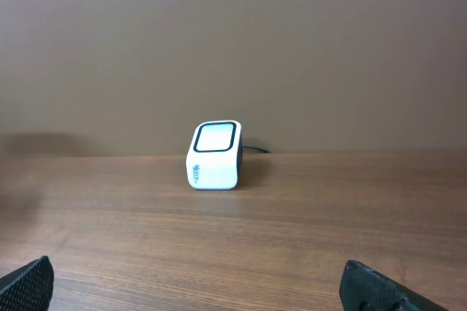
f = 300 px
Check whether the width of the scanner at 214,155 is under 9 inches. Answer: Yes.
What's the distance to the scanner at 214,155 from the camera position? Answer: Approximately 0.505 metres.
